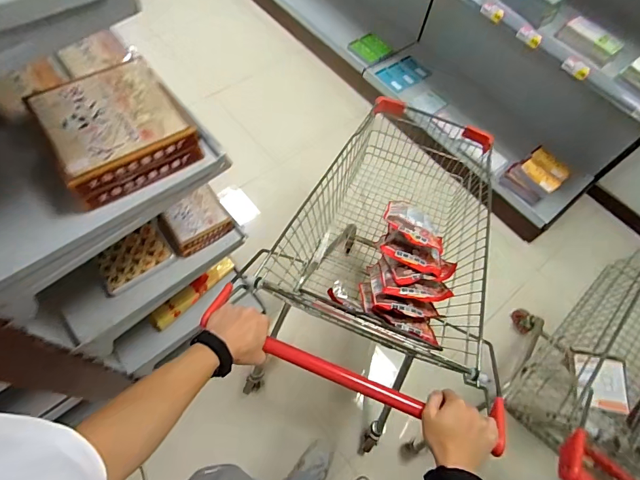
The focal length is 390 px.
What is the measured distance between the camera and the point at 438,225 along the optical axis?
131.0 cm

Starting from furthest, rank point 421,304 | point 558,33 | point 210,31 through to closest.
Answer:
point 210,31
point 558,33
point 421,304

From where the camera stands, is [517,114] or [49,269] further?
[517,114]

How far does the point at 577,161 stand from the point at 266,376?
1809mm

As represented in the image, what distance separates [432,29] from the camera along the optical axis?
2.165m

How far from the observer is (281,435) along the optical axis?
4.772ft

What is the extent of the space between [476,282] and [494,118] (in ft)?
5.575

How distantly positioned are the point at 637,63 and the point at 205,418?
1.860m

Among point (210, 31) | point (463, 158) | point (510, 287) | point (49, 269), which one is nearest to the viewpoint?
point (49, 269)

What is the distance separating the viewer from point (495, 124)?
2.244m

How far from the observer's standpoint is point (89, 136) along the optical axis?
54.1cm

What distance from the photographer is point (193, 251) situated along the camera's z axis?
2.770ft

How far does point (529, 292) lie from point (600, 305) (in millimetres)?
568

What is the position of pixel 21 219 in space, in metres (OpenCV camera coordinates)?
(-0.424, -0.029, 0.550)

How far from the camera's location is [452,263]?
3.543 ft

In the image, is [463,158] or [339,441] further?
[463,158]

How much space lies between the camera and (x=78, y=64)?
25.05 inches

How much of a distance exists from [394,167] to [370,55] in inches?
39.47

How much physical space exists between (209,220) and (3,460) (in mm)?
590

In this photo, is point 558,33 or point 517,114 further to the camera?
point 517,114

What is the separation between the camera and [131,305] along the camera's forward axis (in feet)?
2.608

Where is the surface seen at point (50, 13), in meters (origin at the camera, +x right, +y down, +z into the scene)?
(-0.229, -0.193, 0.329)

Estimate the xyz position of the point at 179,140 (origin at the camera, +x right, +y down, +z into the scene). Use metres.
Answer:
(-0.202, -0.142, 0.556)
